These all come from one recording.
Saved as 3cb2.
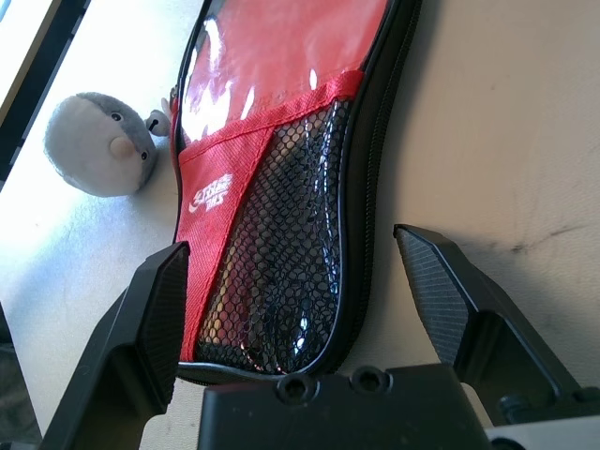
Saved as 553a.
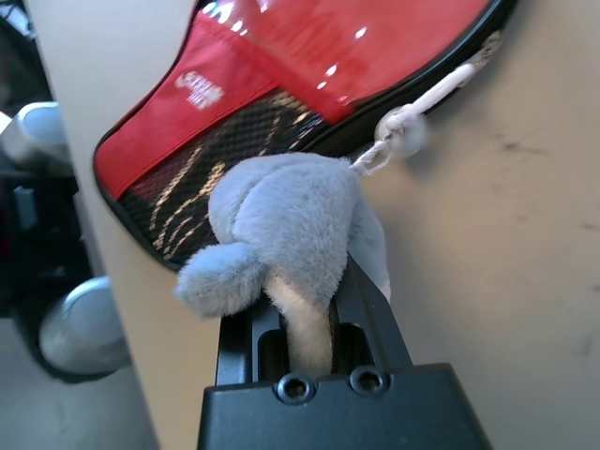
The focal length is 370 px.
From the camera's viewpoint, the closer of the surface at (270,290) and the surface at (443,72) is the surface at (270,290).
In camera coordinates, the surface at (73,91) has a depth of 0.288 m.
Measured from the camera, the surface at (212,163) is 0.218 m away.
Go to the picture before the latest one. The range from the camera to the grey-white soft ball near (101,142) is 0.249 m.
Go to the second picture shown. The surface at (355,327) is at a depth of 0.087 m.
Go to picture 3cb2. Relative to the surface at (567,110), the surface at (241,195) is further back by 0.054 m.
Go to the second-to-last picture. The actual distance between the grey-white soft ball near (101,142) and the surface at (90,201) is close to 0.105 m.
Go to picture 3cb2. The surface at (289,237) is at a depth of 0.153 m.
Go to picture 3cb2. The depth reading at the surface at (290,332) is 0.140 m.
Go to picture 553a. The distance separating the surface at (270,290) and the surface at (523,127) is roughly 0.164 m.
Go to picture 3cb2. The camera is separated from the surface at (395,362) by 0.134 m.
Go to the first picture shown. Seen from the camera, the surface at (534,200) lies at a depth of 0.117 m.
